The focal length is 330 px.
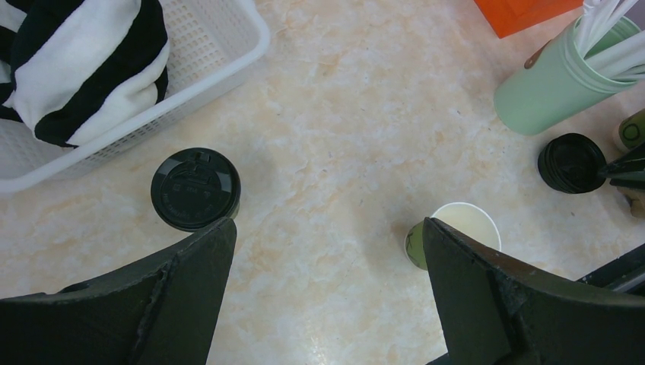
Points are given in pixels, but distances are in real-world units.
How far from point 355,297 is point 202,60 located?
1.348 feet

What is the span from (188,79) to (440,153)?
0.397m

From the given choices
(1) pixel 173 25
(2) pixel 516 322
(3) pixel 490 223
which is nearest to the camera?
(2) pixel 516 322

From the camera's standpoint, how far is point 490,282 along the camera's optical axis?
86 mm

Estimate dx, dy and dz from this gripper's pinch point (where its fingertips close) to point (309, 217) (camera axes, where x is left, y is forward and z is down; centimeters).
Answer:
(2.6, 31.0, 2.9)

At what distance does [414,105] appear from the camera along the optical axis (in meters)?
0.523

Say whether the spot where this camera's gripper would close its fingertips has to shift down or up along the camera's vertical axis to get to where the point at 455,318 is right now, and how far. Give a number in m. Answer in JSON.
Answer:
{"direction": "down", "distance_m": 0.027}

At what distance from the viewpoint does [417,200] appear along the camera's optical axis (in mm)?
484

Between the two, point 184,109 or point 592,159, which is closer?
point 184,109

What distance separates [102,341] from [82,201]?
0.464 m

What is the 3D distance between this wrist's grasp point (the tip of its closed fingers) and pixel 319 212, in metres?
0.315

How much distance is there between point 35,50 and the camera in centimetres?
33.6

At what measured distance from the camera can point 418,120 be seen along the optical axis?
517 mm

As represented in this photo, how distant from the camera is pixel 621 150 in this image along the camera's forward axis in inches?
21.23

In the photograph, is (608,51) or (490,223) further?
(608,51)

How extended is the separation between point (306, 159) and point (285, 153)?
0.031 meters

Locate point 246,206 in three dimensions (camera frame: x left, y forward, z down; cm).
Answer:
(11.3, 45.3, 3.3)

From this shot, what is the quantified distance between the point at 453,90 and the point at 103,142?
498mm

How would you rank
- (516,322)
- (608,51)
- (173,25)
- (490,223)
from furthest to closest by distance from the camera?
(173,25)
(608,51)
(490,223)
(516,322)

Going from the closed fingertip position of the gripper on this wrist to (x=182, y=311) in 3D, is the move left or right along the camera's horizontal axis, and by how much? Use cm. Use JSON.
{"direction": "left", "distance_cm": 4.2}

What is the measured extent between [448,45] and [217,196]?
0.464 m

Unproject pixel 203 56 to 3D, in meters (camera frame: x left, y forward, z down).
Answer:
(0.189, 0.495, -0.191)

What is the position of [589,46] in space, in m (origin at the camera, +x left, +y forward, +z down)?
(-0.343, 0.426, -0.179)

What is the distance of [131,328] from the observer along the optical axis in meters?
0.071

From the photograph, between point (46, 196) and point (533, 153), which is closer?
point (46, 196)

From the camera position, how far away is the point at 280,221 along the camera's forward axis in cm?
45.4

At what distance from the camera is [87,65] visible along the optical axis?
0.343m
